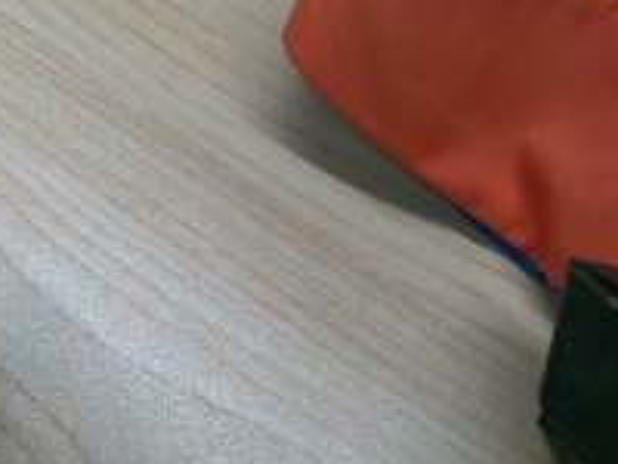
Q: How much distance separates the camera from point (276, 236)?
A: It's about 11.3 centimeters away.
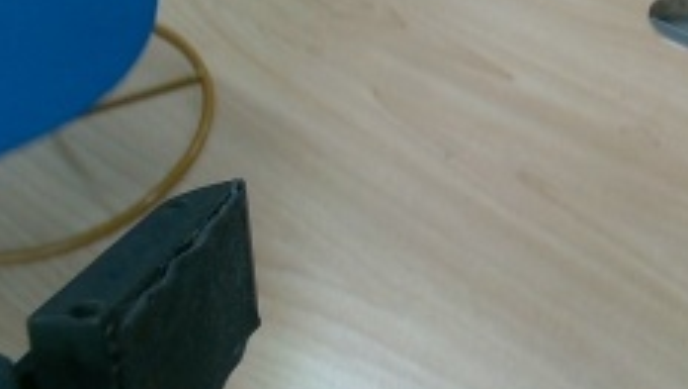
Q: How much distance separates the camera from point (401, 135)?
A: It's about 32.6 centimeters away.
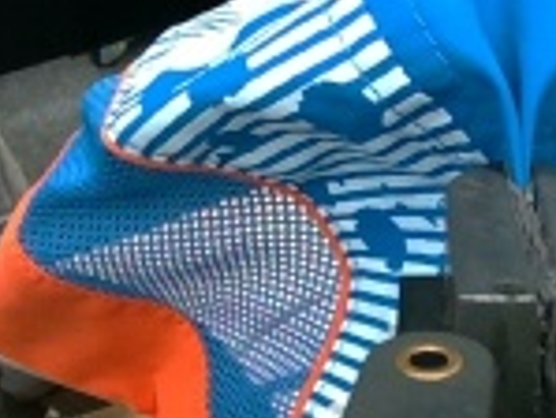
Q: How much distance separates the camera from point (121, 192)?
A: It's about 14.0 centimeters away.
